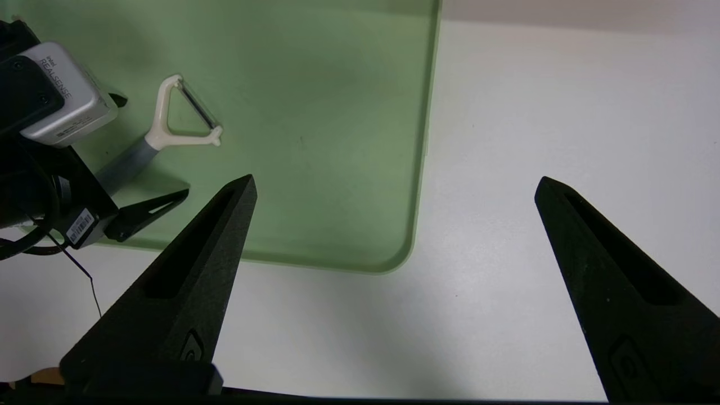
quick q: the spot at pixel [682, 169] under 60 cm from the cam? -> Yes.
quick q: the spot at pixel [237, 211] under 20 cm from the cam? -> Yes.
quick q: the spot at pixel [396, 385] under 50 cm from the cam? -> Yes.
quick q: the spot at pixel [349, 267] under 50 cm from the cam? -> Yes.
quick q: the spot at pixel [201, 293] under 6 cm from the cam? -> No.
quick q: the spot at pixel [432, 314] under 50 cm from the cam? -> Yes.
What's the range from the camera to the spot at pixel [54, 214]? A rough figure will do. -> 23 cm.
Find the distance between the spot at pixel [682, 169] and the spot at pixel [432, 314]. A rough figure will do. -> 26 cm.
